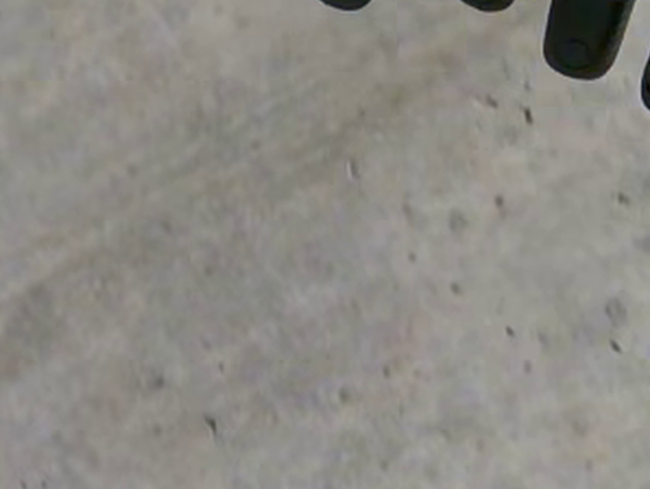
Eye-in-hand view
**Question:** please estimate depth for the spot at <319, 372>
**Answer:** approximately 0.495 metres

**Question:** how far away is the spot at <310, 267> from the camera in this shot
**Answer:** approximately 0.509 metres

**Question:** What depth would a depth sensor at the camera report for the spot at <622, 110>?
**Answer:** approximately 0.526 metres

